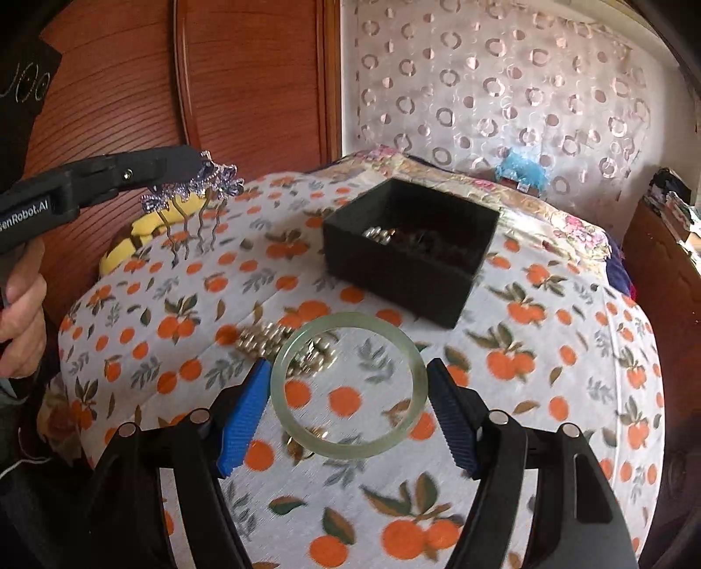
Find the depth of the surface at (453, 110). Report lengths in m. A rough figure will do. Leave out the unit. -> 1.49
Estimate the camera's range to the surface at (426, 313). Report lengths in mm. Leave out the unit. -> 207
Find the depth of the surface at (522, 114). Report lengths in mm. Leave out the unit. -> 1233
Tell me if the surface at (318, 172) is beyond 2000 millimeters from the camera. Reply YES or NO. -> NO
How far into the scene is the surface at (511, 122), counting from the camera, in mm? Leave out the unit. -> 1322
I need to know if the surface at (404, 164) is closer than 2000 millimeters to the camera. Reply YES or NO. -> YES
